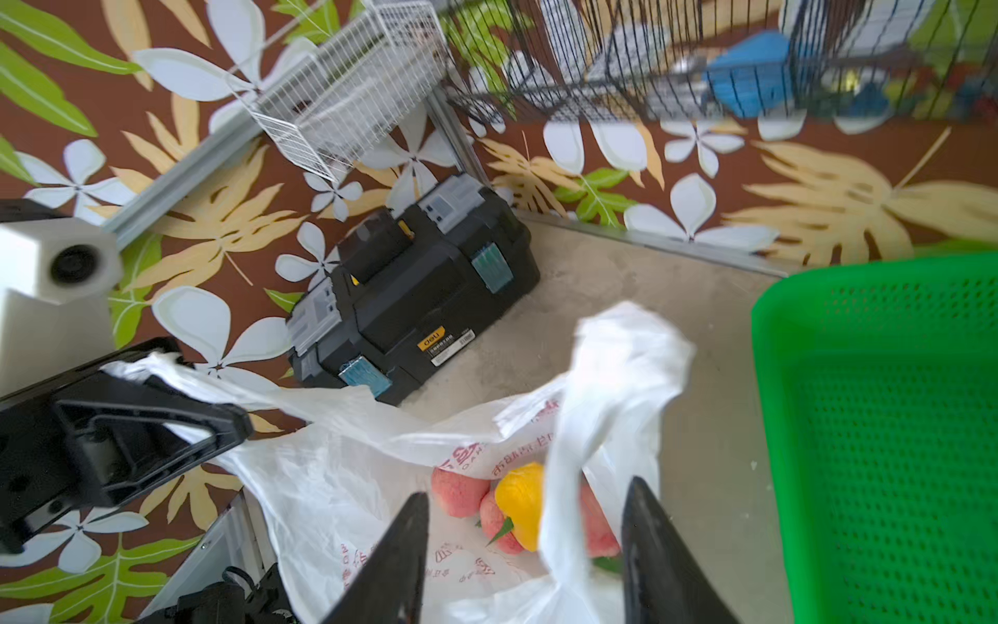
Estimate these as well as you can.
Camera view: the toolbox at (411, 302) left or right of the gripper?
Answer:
I'd say left.
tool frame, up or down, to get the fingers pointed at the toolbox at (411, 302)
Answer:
You'd move down.
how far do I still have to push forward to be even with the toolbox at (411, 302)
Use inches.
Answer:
About 16.1 inches along the axis.
